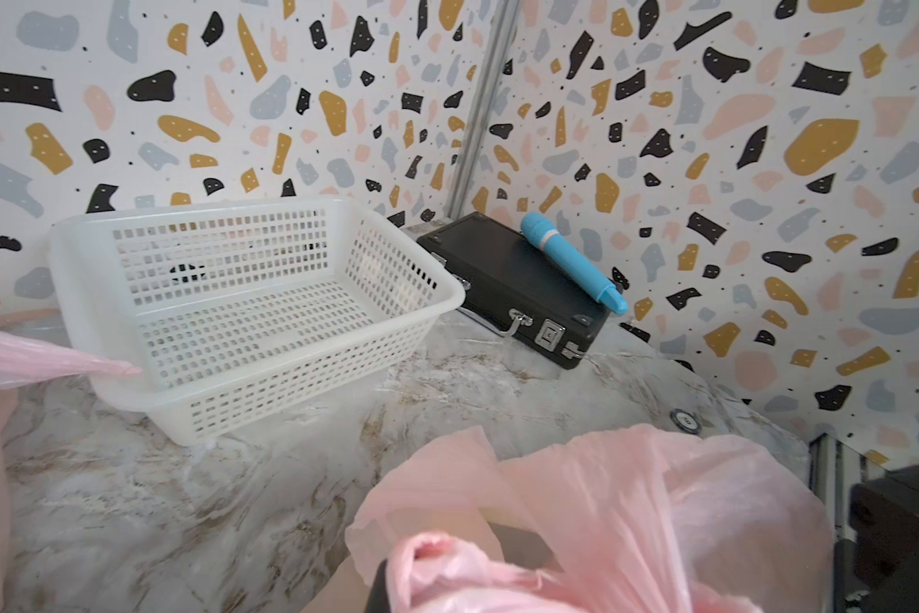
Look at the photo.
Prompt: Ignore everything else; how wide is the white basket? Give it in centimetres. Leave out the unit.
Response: 33.1

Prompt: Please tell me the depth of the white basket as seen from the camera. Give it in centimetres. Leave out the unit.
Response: 49.5

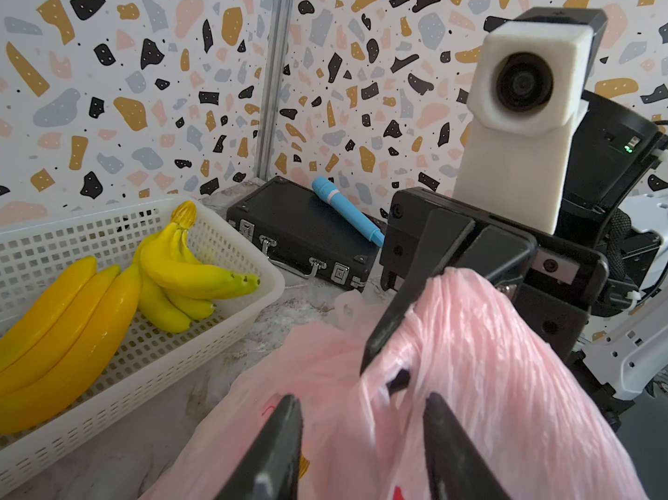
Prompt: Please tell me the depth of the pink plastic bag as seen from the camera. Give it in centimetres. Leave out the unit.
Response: 9.2

